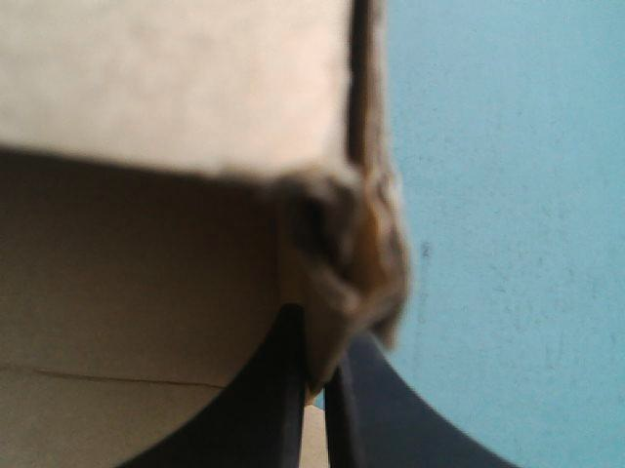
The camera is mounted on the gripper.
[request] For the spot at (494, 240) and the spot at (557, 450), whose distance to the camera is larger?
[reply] I think the spot at (494, 240).
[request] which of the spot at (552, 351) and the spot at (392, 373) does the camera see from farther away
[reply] The spot at (552, 351), I'd say.
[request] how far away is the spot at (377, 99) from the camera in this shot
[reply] Looks like 0.303 m.
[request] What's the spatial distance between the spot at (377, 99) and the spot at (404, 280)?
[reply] Looks like 0.116 m.
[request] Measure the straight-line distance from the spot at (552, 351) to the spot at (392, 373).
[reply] That's roughly 0.210 m.
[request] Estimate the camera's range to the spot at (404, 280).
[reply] That's 0.260 m.
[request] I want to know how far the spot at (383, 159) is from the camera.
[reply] Approximately 0.288 m.
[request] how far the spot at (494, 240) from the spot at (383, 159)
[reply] Estimated: 0.079 m.
